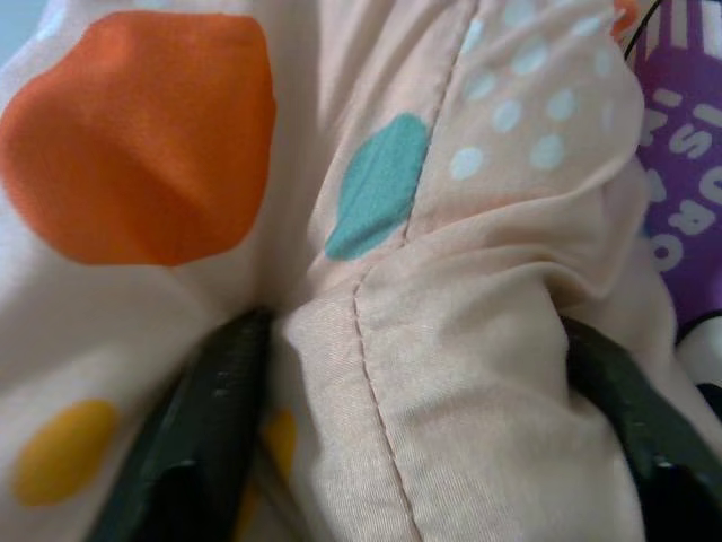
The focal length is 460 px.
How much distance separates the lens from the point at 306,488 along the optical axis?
75 mm

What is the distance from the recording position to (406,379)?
0.07 meters

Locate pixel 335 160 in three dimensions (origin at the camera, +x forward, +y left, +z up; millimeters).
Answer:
(98, 5, 23)

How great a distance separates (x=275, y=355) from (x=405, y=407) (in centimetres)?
3.2

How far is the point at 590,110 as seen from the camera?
9.5 centimetres

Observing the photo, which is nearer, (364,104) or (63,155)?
(63,155)

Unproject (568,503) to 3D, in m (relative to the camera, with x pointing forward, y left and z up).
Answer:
(0.065, -0.030, -0.034)

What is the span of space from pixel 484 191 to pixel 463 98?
2.1cm

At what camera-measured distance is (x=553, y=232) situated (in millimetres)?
87

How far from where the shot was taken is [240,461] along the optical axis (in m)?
0.08

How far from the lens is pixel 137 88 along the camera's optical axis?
0.270 ft

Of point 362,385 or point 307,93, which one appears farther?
point 307,93

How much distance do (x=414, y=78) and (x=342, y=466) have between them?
0.08m

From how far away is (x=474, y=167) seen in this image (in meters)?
0.09

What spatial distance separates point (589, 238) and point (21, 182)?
3.99 inches

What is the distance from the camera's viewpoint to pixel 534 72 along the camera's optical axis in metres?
0.09

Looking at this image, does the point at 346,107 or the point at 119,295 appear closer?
the point at 119,295

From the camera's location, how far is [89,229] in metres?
0.08

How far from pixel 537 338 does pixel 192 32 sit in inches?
3.43

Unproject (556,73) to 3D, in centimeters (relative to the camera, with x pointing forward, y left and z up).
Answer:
(9.4, -4.1, 4.0)

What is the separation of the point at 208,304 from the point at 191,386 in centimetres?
2.3
